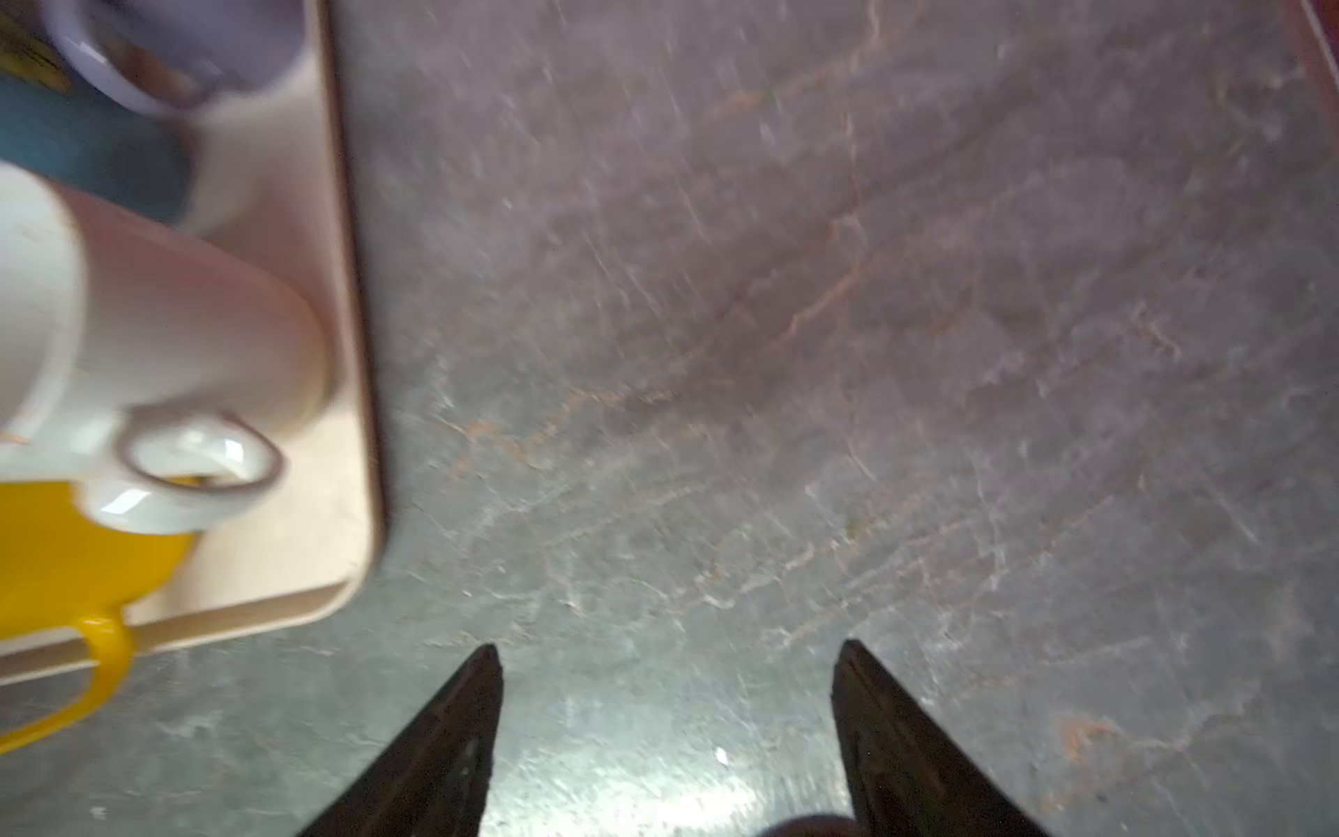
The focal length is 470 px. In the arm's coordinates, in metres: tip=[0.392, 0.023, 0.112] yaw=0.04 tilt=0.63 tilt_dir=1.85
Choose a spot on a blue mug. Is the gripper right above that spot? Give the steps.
Blue mug: pixel (146, 172)
Going straight down, the gripper lands at: (697, 575)
Gap right in the picture ≈ -0.259 m
Gap up in the picture ≈ 0.175 m
Picture right, in the arm's axes = (cos(yaw), sin(yaw)) = (cos(0.04), sin(0.04)) = (0.999, 0.040)
Picture up, in the arm's axes = (-sin(yaw), cos(yaw)) = (-0.040, 0.999)
Move = gap right * picture right + gap up * picture up = -0.259 * (0.999, 0.040) + 0.175 * (-0.040, 0.999) = (-0.266, 0.164) m
New position = tip + move = (0.392, 0.023) + (-0.266, 0.164) = (0.126, 0.187) m
Length of the move = sqrt((-0.266)^2 + 0.164^2) = 0.312 m
Lined up (within 0.02 m)? 0.312 >= 0.02, so no
